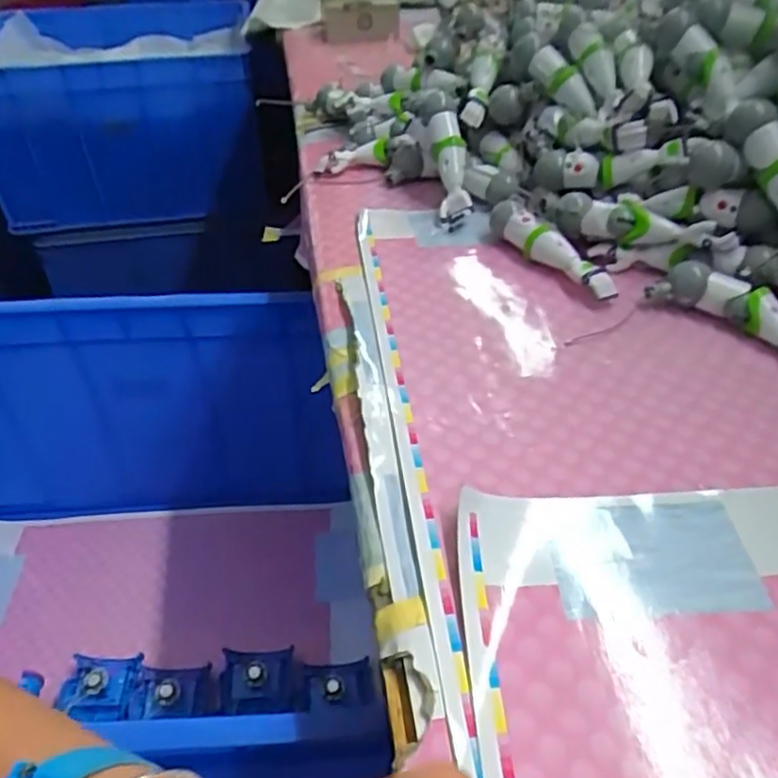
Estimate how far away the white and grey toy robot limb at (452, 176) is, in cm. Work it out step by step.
Edges: (441, 111), (458, 224)
Real size ~ 11.4 cm
Apparent size = sqrt((458 - 441)**2 + (224 - 111)**2) = 114 px
Focal length ~ 660 px
Distance from the camera = focal length * real size / apparent size = 660 * 11.4 / 114 = 66.0 cm
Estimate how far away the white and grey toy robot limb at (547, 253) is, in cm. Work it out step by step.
Edges: (491, 210), (618, 293)
Real size ~ 13.2 cm
Apparent size = sqrt((618 - 491)**2 + (293 - 210)**2) = 152 px
Distance from the camera = focal length * real size / apparent size = 660 * 13.2 / 152 = 57.3 cm
